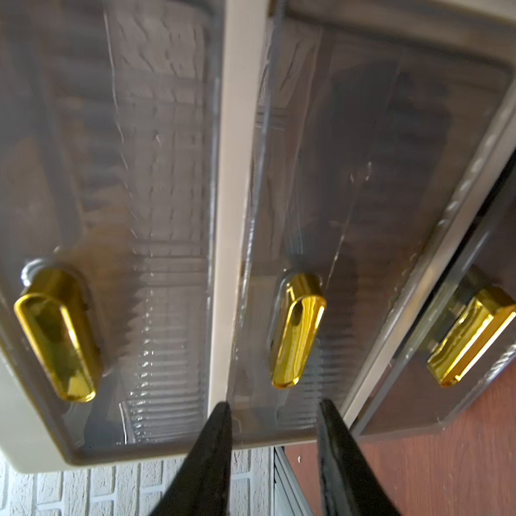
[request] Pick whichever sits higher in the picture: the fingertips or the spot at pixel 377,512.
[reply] the fingertips
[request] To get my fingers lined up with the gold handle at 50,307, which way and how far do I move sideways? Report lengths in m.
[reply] left 0.061
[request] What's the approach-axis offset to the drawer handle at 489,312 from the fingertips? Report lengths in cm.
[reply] 2.1
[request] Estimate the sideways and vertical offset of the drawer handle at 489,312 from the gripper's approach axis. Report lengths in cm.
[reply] right 7.4 and up 2.5
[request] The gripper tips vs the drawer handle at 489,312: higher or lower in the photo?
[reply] lower
